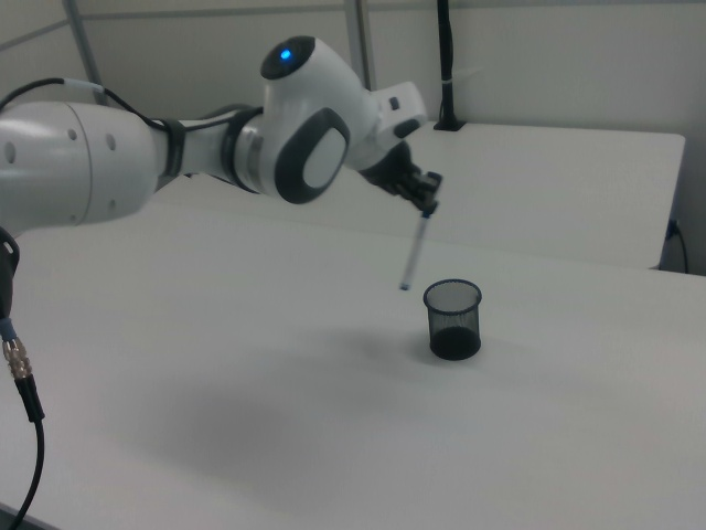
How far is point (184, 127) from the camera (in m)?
0.752
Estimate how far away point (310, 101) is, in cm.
72.9
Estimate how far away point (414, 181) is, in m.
0.897
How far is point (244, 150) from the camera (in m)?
0.757
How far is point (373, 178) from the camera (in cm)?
87.7
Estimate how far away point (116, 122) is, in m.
0.579
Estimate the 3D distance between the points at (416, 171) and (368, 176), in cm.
6.9
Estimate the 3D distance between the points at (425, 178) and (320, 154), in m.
0.208
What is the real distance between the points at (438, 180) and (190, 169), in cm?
32.7
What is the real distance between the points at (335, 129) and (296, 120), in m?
0.046
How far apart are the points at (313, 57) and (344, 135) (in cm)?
9.2
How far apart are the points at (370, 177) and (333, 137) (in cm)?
14.3
